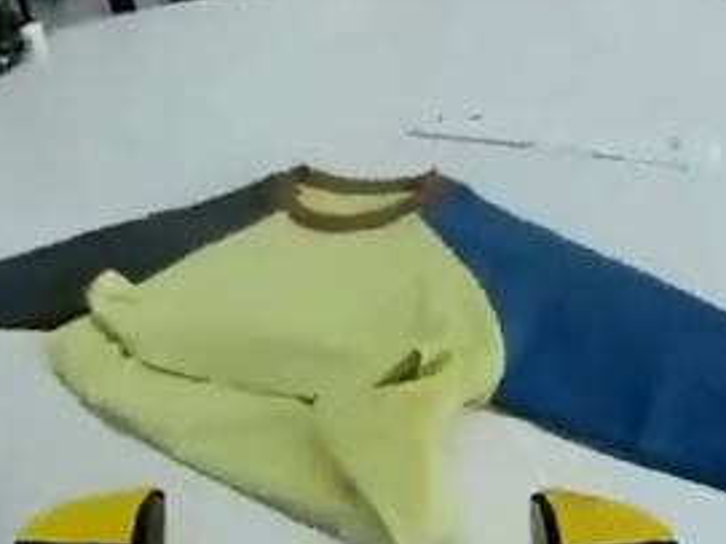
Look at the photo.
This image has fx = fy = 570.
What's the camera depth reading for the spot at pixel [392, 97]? ~61.2 cm
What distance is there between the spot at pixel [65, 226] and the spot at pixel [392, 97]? ~38.7 cm
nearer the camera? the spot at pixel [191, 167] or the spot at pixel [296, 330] the spot at pixel [296, 330]
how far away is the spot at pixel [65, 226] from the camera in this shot ~55.3 cm
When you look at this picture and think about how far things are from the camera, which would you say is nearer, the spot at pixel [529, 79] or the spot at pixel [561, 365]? the spot at pixel [561, 365]
